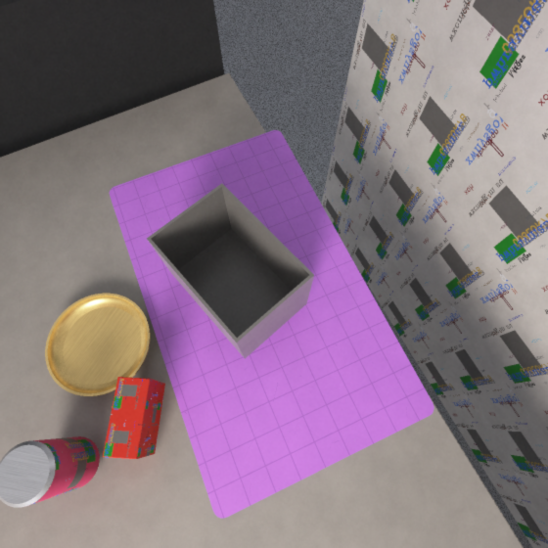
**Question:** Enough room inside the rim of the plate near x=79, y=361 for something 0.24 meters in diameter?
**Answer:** no

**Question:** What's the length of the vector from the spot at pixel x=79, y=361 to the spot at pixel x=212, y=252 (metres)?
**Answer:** 0.26

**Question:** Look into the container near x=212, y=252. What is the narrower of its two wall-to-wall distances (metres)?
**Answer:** 0.12

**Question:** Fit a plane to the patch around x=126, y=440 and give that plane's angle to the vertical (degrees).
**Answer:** 90

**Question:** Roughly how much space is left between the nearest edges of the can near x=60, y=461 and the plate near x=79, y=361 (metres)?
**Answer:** 0.05

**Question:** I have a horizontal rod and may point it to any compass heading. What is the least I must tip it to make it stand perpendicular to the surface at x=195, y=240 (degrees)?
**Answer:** 0

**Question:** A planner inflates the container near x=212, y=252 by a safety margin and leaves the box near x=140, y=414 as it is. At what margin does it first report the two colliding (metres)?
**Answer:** 0.11

